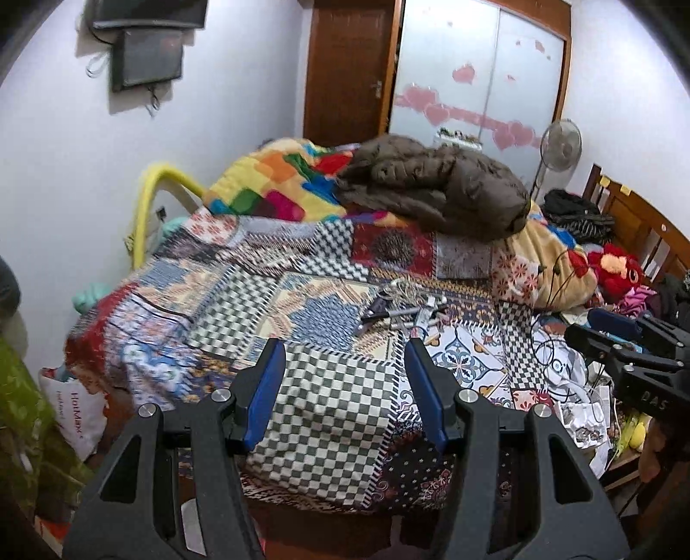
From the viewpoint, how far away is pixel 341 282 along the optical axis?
0.531m

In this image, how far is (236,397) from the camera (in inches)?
2.99

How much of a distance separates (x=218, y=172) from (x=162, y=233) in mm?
1015

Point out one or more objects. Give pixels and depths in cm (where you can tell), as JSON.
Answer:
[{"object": "patchwork quilt", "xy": [328, 396], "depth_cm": 34.4}, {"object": "colourful blanket", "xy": [276, 181], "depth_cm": 76.6}, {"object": "brown jacket", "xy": [436, 190], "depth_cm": 59.5}, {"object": "white bag", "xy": [78, 409]}, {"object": "red plush toy", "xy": [617, 272]}, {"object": "wooden headboard", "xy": [638, 224]}]

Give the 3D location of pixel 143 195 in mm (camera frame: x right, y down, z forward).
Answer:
(-942, -385, 929)

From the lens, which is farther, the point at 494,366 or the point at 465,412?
the point at 494,366

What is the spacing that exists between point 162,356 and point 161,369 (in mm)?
23

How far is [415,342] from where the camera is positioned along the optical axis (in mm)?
110

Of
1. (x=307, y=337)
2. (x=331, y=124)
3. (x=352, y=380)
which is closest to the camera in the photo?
(x=352, y=380)

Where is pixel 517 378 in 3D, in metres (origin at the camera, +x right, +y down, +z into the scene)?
(0.362, 0.212, 0.441)

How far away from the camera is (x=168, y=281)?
0.454 m

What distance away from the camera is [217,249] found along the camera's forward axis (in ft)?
1.991

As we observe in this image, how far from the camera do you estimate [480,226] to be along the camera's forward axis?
550 millimetres

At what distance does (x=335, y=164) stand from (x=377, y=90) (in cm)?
197.7

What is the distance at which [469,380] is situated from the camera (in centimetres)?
37.0

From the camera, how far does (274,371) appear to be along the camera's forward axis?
10.0cm

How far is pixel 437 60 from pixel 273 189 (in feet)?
6.136

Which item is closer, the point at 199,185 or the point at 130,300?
the point at 130,300
